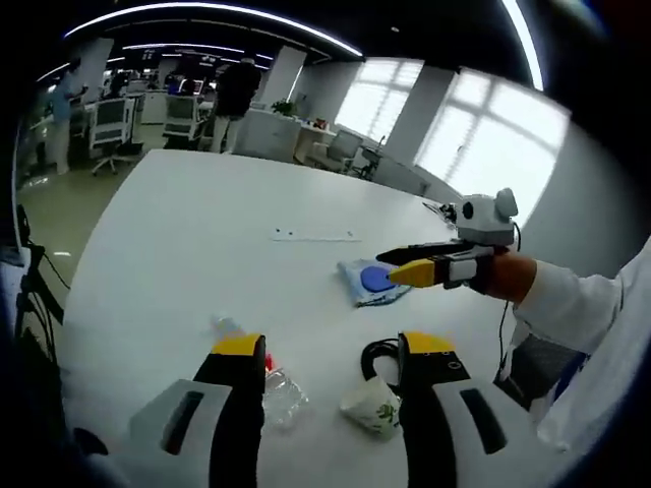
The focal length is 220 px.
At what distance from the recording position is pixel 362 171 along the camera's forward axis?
3067 mm

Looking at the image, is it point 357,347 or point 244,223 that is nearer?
point 357,347

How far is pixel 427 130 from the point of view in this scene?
247.3cm

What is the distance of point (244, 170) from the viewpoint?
2.470 ft

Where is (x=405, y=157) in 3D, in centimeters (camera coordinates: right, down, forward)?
(106.9, -123.5, 281.9)

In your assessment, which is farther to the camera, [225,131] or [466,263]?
[225,131]

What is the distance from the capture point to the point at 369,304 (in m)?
0.439

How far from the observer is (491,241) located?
20.5cm

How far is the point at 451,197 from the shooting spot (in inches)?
90.45

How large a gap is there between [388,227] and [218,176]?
662mm

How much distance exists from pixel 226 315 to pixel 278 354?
100 mm

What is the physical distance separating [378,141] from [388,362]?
3562 mm

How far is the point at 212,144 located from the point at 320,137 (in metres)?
1.767

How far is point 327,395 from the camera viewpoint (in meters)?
0.248

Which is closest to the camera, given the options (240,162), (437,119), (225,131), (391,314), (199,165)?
(391,314)

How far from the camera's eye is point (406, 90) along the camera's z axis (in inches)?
106.92

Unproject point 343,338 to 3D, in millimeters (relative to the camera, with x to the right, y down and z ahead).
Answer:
(20, 167, 347)
